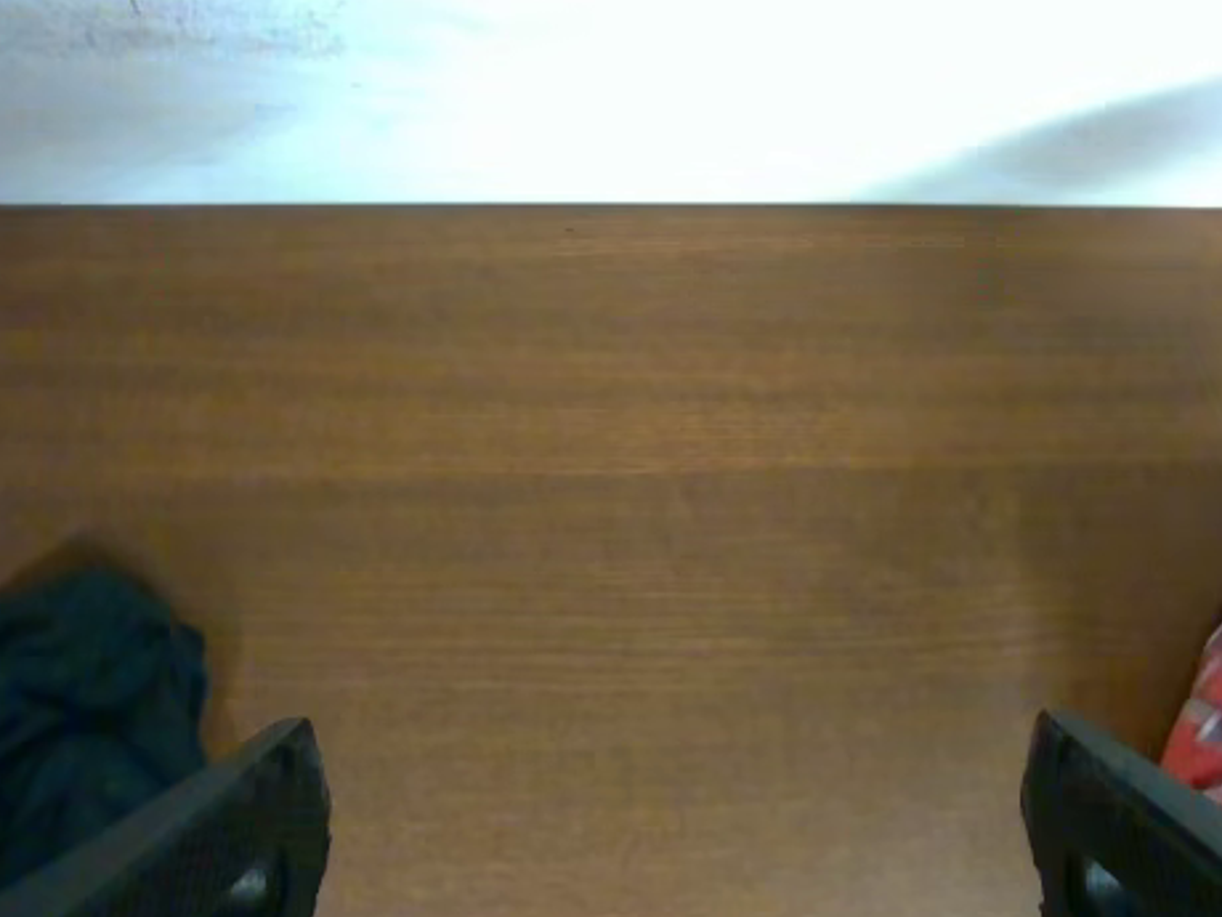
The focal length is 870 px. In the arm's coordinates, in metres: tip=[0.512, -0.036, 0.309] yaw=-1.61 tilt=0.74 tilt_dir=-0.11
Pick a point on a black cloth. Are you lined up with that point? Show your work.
Black cloth: at (51, 737)
Spot straight below the gripper: (634, 721)
Offset right in the picture: about -0.246 m
Offset up in the picture: about -0.010 m
Picture right, in the arm's axes = (cos(yaw), sin(yaw)) = (cos(-1.61), sin(-1.61)) = (-0.039, -0.999)
Picture up, in the arm's axes = (-sin(yaw), cos(yaw)) = (0.999, -0.039)
Move = offset right * picture right + offset up * picture up = -0.246 * (-0.039, -0.999) + (-0.010) * (0.999, -0.039) = (0.000, 0.246) m
Goal = tip + move = (0.512, -0.036) + (0.000, 0.246) = (0.512, 0.210) m
Length of the move = sqrt(0.000^2 + 0.246^2) = 0.246 m
Lined up (within 0.02 m)? 0.246 >= 0.02, so no
